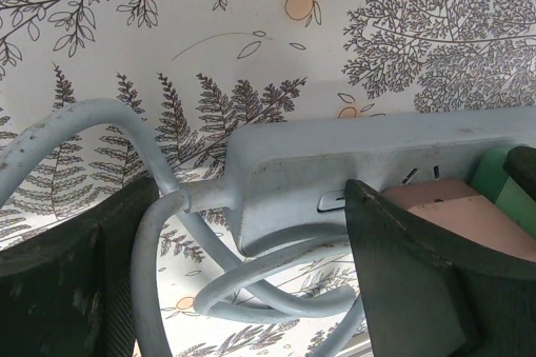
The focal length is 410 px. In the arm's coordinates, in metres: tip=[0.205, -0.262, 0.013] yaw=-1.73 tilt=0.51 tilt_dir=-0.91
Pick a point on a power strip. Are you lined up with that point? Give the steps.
Power strip: pixel (388, 154)
Going straight down, the gripper lands at: (249, 185)
Offset right in the image ≈ 0.047 m
Offset up in the image ≈ 0.011 m
Image right, in the arm's axes = (cos(yaw), sin(yaw)) = (cos(-1.73), sin(-1.73)) = (-0.159, -0.987)
Image up, in the arm's axes = (-sin(yaw), cos(yaw)) = (0.987, -0.159)
Move = offset right × image right + offset up × image up = 0.047 × (-0.159, -0.987) + 0.011 × (0.987, -0.159) = (0.003, -0.048) m
Target = tip + move = (0.205, -0.262) + (0.003, -0.048) = (0.208, -0.310) m
Length of the move = √(0.003² + (-0.048)²) = 0.048 m
Lined up (within 0.02 m)? 0.048 ≥ 0.02, so no
